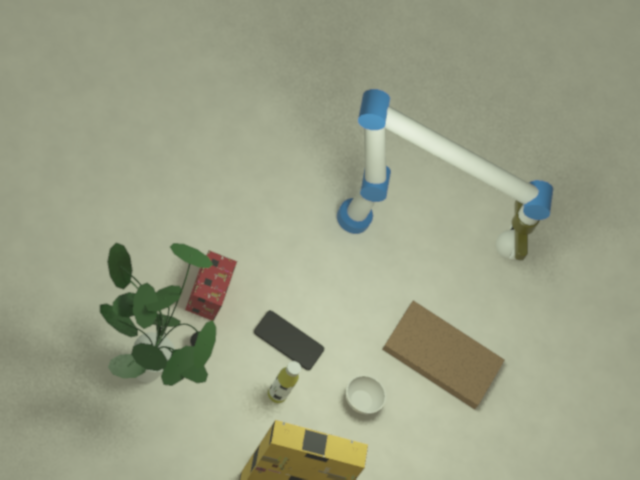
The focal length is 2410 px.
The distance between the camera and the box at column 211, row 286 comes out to 17 feet.
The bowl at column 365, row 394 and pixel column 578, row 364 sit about 2 feet from each other.
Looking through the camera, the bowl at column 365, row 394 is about 18 feet away.
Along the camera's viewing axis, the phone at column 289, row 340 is 18 feet out.
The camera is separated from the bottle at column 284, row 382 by 17 feet.
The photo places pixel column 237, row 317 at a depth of 18 feet.
